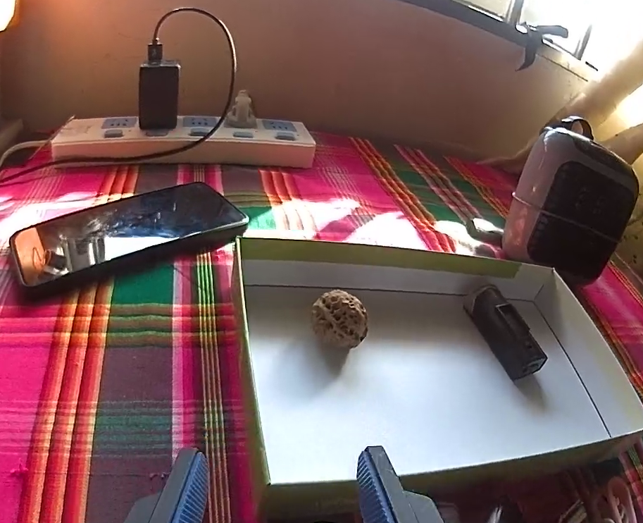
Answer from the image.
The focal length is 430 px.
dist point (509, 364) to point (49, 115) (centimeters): 57.8
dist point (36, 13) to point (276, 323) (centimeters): 49.9
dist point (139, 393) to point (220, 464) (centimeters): 5.3
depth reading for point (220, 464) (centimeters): 16.5
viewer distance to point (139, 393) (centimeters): 18.4
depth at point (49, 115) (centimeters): 46.8
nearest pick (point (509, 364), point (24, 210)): point (509, 364)
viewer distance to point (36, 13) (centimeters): 38.9
